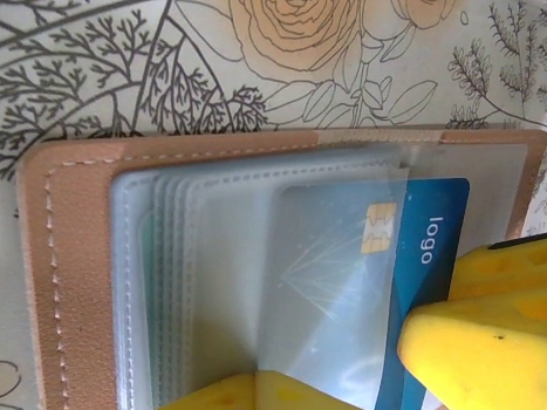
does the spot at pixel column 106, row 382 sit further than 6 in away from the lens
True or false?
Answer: false
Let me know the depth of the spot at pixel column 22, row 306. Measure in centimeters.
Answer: Close to 7.0 cm.
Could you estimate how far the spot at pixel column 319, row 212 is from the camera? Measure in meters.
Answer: That's 0.090 m.
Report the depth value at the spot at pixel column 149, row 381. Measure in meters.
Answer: That's 0.079 m.
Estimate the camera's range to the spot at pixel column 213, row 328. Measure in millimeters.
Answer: I'd say 82 mm.
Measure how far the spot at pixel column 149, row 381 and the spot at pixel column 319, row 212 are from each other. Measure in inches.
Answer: Just about 1.8 in.
